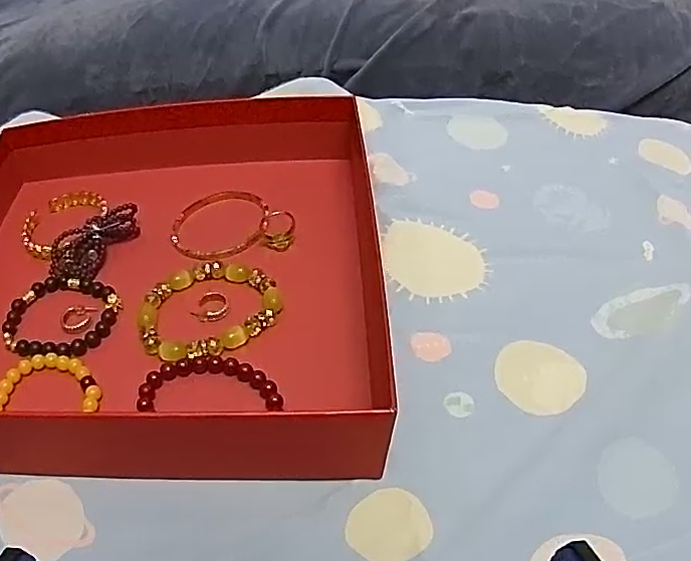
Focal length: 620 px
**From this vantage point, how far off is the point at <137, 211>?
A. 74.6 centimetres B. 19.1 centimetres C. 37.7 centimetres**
C.

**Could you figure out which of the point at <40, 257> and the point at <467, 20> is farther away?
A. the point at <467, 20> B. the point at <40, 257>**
A.

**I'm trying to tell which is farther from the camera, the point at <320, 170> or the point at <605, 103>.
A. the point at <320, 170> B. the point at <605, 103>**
B.

